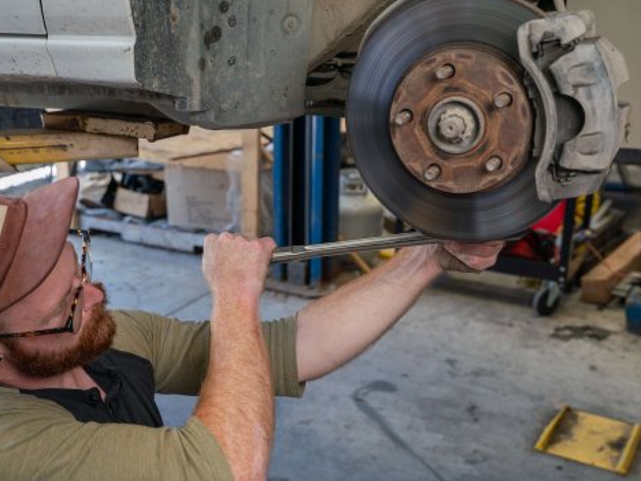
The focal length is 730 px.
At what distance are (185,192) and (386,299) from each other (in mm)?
3205

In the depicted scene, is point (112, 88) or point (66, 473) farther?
point (112, 88)

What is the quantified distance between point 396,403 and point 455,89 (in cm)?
186

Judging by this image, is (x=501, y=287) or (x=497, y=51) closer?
(x=497, y=51)

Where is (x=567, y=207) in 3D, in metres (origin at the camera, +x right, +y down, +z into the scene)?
(1.18, -0.16, 3.52)

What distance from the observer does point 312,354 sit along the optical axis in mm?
1361

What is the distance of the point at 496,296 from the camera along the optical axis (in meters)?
3.89

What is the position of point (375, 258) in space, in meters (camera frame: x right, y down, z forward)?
(0.33, 0.11, 4.35)

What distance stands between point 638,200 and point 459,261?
17.4ft

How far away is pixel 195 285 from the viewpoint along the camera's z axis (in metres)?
3.98

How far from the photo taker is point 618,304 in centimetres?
377

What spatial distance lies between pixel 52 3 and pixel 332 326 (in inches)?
29.1

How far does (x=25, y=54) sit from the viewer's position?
1.25 metres

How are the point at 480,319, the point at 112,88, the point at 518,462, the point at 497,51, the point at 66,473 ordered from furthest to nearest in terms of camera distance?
1. the point at 480,319
2. the point at 518,462
3. the point at 112,88
4. the point at 497,51
5. the point at 66,473

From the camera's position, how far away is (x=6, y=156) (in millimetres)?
1423

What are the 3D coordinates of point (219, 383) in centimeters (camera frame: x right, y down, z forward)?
(-14, 20, 102)

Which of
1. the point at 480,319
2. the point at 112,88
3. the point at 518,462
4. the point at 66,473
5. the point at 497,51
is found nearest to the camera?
the point at 66,473

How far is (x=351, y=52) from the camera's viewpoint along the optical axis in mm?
1534

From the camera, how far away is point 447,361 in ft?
10.2

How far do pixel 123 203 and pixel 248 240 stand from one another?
3.82 m

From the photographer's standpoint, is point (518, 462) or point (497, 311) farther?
point (497, 311)

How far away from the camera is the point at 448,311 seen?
3.66 metres

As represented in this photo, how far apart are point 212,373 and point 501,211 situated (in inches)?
19.6
